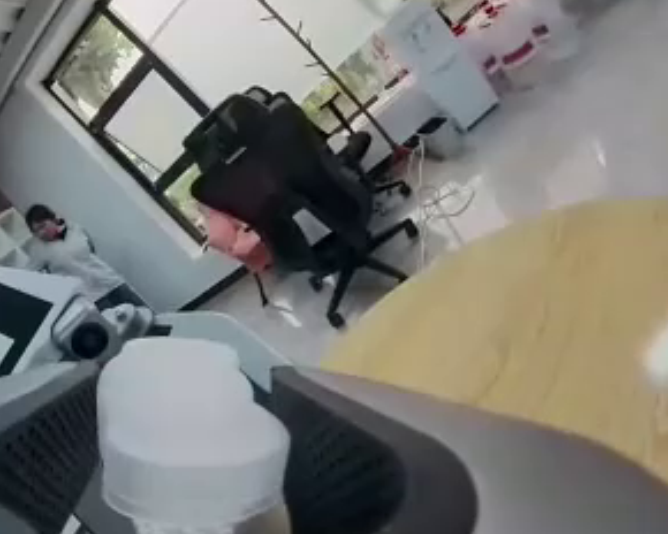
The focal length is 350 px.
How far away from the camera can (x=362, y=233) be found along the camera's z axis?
1521mm

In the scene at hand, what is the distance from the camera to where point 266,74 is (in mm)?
2477

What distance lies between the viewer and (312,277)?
2179mm

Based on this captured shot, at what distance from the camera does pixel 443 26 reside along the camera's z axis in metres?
1.90

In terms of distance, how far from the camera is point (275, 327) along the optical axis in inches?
85.33

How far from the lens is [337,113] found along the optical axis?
2.19m

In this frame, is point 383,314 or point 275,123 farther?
point 275,123

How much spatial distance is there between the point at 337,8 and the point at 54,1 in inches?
88.27

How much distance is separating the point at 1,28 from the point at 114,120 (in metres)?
1.31

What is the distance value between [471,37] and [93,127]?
310.6 cm

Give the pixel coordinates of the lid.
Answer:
(180, 433)

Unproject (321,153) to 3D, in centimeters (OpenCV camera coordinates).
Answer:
(-3.2, -42.6, 131.1)

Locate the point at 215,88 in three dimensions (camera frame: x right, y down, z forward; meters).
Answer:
(-0.875, -1.444, 2.470)

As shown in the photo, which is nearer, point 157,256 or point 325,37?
point 325,37

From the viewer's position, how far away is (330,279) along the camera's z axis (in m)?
2.18

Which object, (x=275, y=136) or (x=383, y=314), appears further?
(x=275, y=136)

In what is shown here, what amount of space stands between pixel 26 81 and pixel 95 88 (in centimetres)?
65.6

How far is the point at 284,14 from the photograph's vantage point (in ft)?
7.42
